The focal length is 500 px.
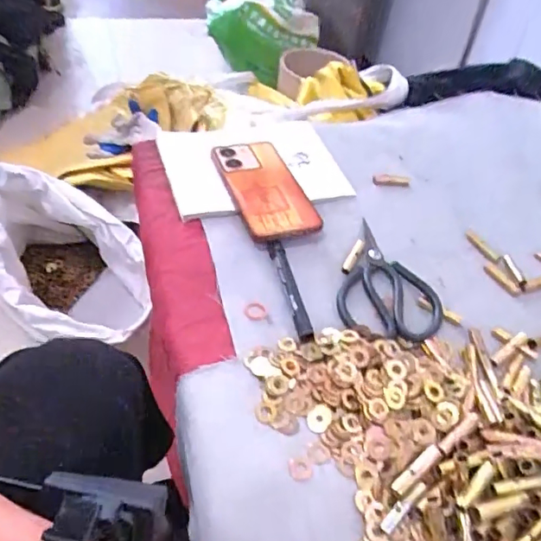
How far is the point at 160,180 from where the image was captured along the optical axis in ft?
1.78

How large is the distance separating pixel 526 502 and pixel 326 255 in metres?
0.27

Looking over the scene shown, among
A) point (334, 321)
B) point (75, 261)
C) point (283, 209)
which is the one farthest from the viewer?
point (75, 261)

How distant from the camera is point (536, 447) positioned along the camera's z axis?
36.3 cm

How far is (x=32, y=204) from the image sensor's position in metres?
0.75

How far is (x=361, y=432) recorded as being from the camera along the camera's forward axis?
381 millimetres

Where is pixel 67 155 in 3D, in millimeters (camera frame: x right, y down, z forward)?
(-452, -257, 1125)

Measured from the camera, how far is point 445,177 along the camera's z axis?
594 millimetres

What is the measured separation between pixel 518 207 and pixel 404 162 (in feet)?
0.46

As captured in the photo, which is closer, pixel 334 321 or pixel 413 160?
pixel 334 321

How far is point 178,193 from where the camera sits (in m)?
0.58

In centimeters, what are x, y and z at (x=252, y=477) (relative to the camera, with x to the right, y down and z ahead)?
(-1.3, 14.8, 36.1)

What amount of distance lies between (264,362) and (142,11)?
1.56m

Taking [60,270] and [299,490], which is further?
[60,270]

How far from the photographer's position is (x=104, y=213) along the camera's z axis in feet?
2.37

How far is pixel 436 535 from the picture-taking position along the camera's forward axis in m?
0.35

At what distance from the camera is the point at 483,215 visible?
1.828 feet

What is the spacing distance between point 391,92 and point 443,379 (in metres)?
0.64

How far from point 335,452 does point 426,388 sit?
0.290 ft

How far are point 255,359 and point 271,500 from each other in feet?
0.35

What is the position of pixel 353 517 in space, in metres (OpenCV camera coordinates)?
(0.057, 0.169, 0.345)

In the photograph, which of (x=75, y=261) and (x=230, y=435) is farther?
(x=75, y=261)

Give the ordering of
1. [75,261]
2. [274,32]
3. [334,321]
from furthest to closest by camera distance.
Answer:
[274,32]
[75,261]
[334,321]
